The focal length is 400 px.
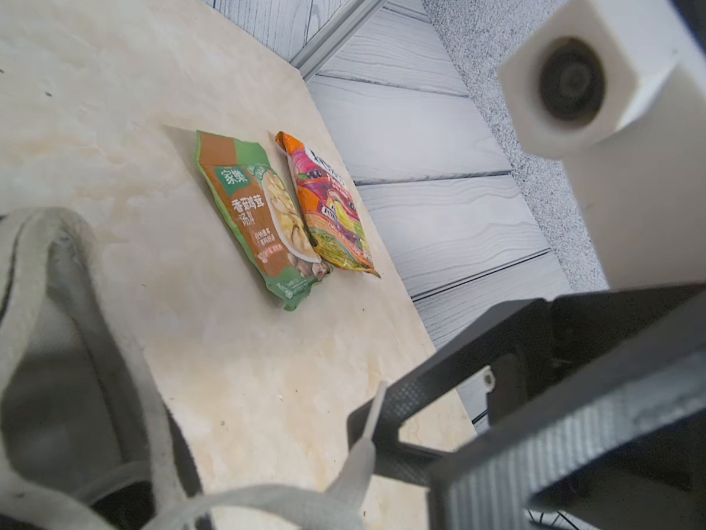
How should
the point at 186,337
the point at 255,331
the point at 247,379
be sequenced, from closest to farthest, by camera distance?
the point at 186,337 < the point at 247,379 < the point at 255,331

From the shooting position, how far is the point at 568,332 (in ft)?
0.414

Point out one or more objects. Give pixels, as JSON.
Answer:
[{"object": "white lace", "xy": [263, 504]}]

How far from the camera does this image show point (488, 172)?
2.200ft

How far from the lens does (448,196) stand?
687 millimetres

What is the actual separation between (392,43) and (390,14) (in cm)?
4.0

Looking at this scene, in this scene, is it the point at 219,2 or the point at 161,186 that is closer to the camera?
the point at 161,186

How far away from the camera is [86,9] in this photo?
0.951ft

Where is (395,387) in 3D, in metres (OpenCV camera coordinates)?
(0.012, 0.032, 0.109)

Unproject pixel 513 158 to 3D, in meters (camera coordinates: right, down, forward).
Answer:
(0.240, -0.145, 0.656)

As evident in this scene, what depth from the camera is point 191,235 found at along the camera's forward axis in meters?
0.270

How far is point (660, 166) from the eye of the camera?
4.36 inches

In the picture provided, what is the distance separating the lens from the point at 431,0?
2.228ft

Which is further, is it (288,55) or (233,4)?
(288,55)

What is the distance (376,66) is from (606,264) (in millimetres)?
649

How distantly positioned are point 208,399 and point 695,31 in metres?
0.227

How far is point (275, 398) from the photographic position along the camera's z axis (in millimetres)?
264

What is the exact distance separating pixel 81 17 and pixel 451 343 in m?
0.327
